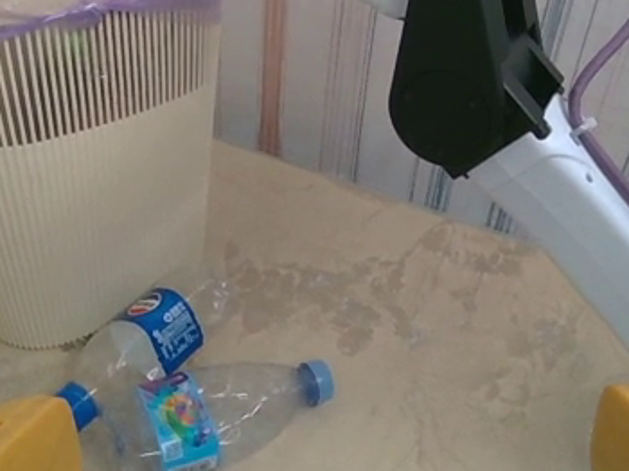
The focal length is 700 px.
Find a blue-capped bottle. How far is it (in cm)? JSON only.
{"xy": [184, 425], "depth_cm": 44.9}
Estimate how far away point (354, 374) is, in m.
0.557
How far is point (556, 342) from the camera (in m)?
0.605
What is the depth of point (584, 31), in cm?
65.9
